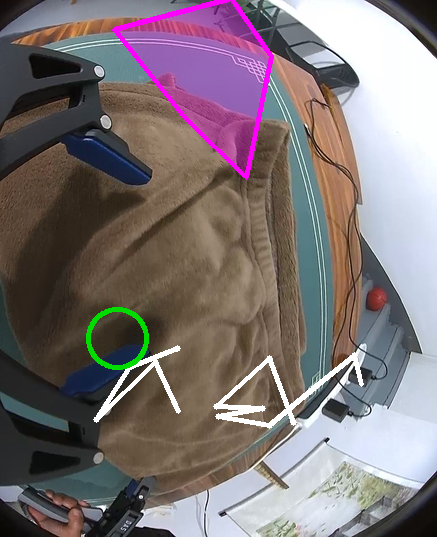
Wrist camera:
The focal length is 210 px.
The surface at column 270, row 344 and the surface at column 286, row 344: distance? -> about 2.5 cm
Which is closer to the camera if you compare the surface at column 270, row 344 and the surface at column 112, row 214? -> the surface at column 112, row 214
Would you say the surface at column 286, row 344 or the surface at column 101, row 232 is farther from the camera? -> the surface at column 286, row 344
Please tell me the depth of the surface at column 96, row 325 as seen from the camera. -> about 11.8 cm
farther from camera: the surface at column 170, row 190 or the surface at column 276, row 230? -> the surface at column 276, row 230
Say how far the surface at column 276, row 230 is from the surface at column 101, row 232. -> about 17.0 cm
